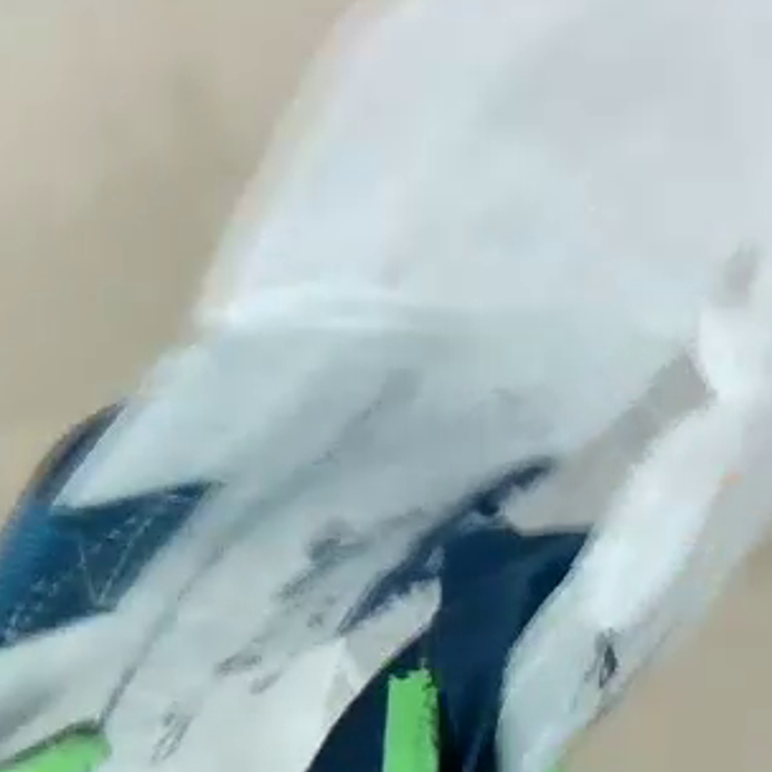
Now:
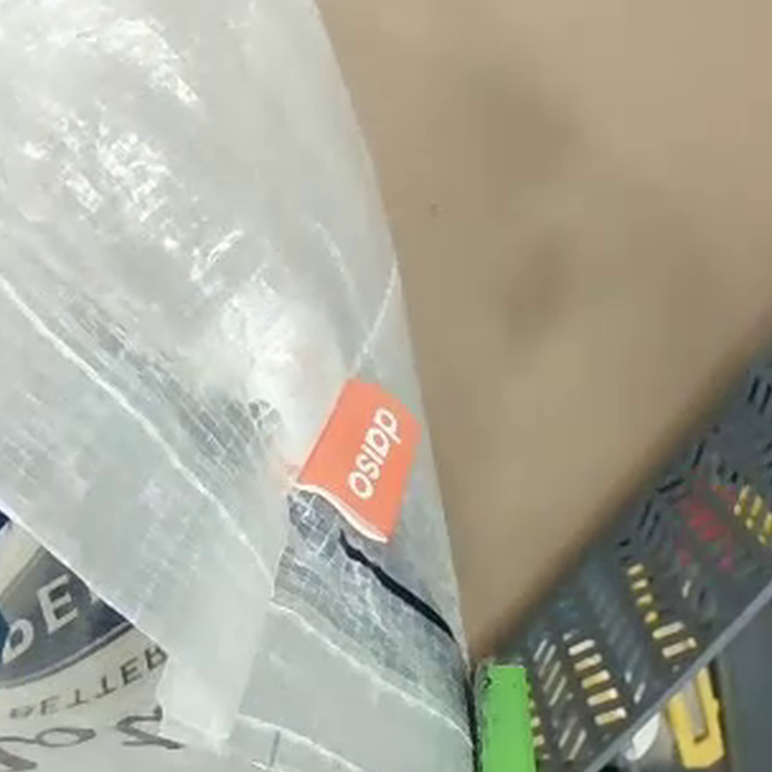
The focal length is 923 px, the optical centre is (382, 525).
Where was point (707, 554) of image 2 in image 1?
out of view
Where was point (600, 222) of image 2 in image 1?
out of view
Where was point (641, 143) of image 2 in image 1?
out of view
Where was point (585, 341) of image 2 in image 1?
out of view
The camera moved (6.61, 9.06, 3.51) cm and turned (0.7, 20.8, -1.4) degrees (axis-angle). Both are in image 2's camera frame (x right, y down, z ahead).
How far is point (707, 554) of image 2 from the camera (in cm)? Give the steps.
Match in image 1: out of view, so can't triangulate
Depth by eye ≈ 31.4 cm
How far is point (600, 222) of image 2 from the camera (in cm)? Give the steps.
Match in image 1: out of view, so can't triangulate
Depth by eye ≈ 35.1 cm
